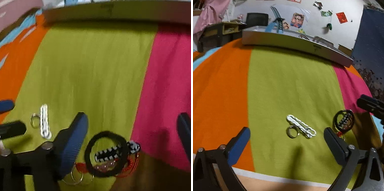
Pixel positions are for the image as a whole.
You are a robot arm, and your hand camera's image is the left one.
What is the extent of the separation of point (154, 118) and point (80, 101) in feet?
0.326

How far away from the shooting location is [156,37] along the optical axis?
0.555ft

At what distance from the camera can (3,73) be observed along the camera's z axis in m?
0.311

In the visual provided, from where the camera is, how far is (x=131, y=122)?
15.8 cm

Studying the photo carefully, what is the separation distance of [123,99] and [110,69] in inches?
1.70

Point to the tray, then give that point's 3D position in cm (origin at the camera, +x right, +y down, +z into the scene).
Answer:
(137, 12), at (5.1, -10.7, 17.3)

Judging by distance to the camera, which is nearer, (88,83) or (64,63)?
(88,83)

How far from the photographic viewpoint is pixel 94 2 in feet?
0.630

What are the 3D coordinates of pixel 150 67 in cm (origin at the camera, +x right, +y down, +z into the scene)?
(6.1, -3.1, 16.3)

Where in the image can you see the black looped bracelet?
(109, 154)

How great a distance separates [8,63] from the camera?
329mm

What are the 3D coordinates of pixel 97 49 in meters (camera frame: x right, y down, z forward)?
(0.002, -0.065, 0.209)

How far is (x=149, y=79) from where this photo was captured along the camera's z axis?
0.523ft

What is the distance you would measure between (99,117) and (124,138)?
4.3 centimetres

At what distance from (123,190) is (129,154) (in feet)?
0.125

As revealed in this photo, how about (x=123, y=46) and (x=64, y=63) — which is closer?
(x=123, y=46)

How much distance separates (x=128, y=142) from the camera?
0.146 metres

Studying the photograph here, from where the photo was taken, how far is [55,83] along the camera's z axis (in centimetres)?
23.8

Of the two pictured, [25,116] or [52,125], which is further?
[25,116]
